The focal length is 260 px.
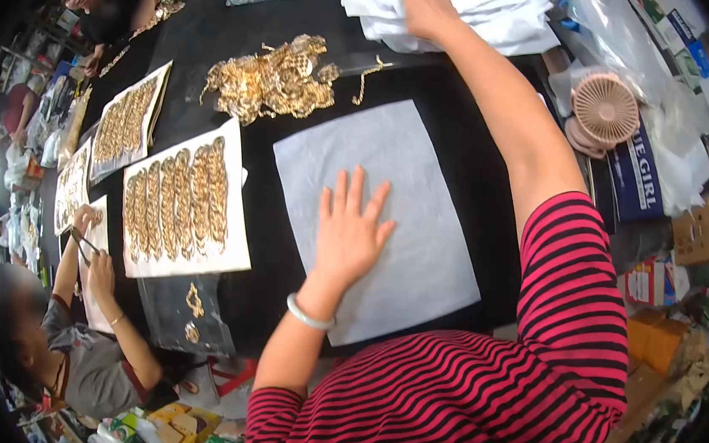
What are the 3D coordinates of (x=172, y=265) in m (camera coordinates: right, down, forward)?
(-0.375, 0.091, 0.433)

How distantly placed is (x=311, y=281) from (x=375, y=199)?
5.89 inches

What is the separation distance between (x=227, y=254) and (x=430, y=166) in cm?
37.0

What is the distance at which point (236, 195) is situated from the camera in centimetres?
41.1

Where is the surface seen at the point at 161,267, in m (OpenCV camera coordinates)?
(-0.413, 0.099, 0.437)

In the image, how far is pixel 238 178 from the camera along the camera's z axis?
0.41m

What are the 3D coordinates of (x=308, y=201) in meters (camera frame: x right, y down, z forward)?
(-0.072, -0.031, 0.404)

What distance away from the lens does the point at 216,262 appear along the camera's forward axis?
0.41 meters

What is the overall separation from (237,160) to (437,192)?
1.124ft

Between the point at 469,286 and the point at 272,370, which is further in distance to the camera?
the point at 469,286

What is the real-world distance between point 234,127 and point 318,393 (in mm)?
458

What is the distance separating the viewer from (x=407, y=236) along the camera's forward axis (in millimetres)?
385

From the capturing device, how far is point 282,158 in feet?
1.38

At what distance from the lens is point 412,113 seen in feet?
1.30

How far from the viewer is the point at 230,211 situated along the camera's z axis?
415mm

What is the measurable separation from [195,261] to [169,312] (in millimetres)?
151

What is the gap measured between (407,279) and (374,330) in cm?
9.5

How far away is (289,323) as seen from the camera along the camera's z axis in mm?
331

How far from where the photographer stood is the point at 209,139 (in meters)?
0.44
